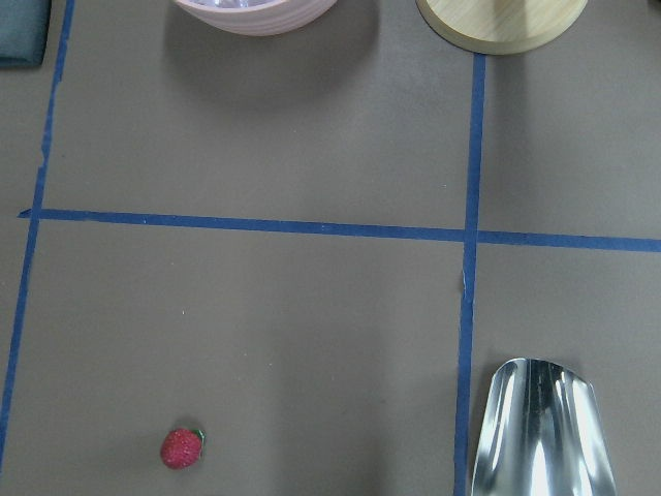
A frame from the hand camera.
which is deeper the spot at pixel (392, 389) or the spot at pixel (65, 251)
Answer:
The spot at pixel (65, 251) sits farther back.
What depth would a depth sensor at the camera report for the spot at pixel (471, 56)? No need to be exact.
Answer:
16in or so.
Depth estimate for the spot at pixel (315, 417), please. No need to be exact.
Answer:
It's 15in away.
